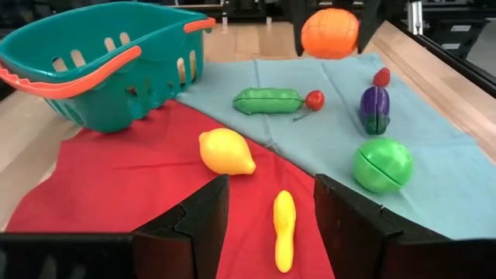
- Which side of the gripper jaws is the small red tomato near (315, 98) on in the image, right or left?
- right
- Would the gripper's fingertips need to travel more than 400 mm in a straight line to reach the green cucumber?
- no
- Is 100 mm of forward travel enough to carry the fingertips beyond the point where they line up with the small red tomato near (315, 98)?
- no
